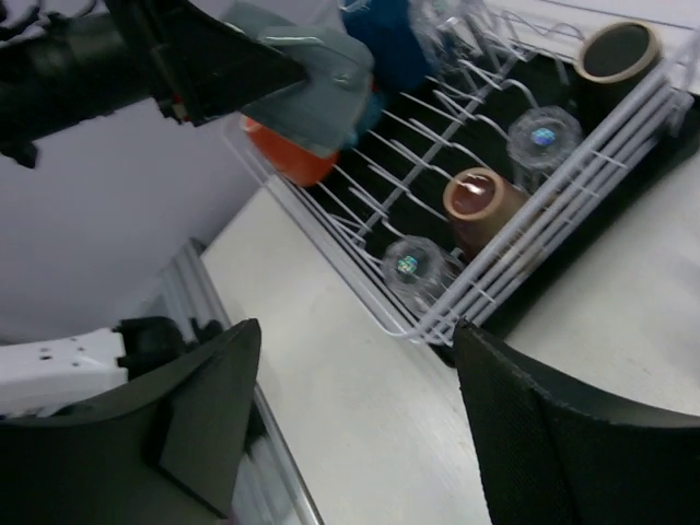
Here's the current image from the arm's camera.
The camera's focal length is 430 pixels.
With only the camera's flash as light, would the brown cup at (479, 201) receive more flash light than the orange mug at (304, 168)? Yes.
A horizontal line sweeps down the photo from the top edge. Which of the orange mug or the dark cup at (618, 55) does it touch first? The dark cup.
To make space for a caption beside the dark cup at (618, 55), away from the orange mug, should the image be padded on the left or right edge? Right.
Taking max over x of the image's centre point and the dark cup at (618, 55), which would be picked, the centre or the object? The object.
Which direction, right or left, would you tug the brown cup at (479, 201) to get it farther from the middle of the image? Right.
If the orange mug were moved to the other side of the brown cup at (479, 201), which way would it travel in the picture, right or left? Right.
